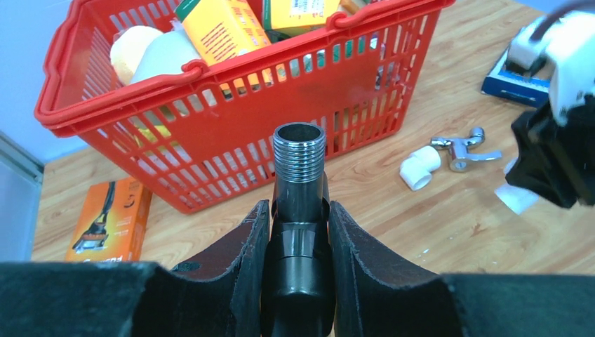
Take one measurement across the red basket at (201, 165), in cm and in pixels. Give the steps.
Physical size ≈ 44.2 cm
Edges: (36, 106), (407, 106)
Size in the image = 407 - 36 = 371 px
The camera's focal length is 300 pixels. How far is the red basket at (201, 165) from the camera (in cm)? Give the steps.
Distance = focal length · physical size / size in the image = 300 · 44.2 / 371 = 35.7 cm
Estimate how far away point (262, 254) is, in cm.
11.5
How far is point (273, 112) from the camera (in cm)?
36.5
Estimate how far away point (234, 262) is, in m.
0.08
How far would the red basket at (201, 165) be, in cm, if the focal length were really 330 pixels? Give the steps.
Distance = focal length · physical size / size in the image = 330 · 44.2 / 371 = 39.3 cm
